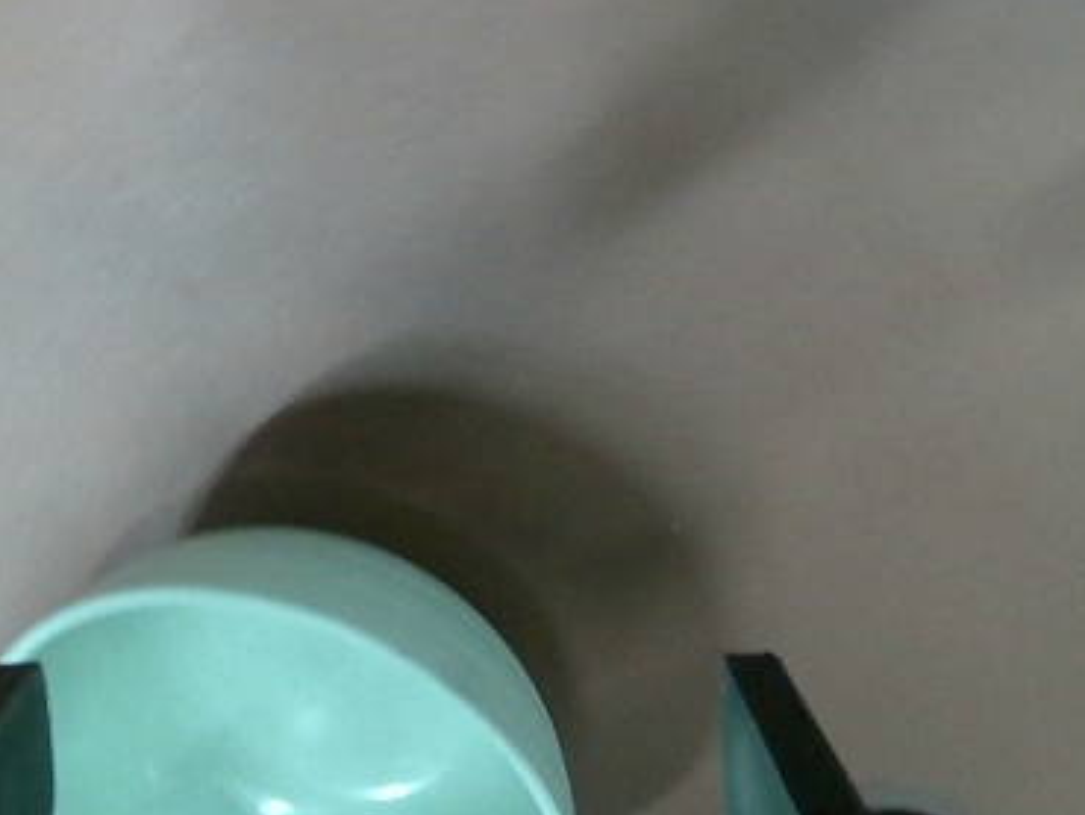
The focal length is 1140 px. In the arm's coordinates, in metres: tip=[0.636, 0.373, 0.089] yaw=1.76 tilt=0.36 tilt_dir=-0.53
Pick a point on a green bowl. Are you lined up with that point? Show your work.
Green bowl: pixel (313, 760)
Going straight down, the gripper lands at: (512, 381)
Offset right in the picture ≈ -0.044 m
Offset up in the picture ≈ -0.097 m
Picture right, in the arm's axes = (cos(yaw), sin(yaw)) = (cos(1.76), sin(1.76)) = (-0.188, 0.982)
Picture up, in the arm's axes = (-sin(yaw), cos(yaw)) = (-0.982, -0.188)
Move = offset right · picture right + offset up · picture up = -0.044 · (-0.188, 0.982) + (-0.097) · (-0.982, -0.188) = (0.104, -0.025) m
New position = tip + move = (0.636, 0.373) + (0.104, -0.025) = (0.740, 0.348) m
Length of the move = √(0.104² + (-0.025)²) = 0.107 m
Lined up (within 0.02 m)? 0.107 ≥ 0.02, so no
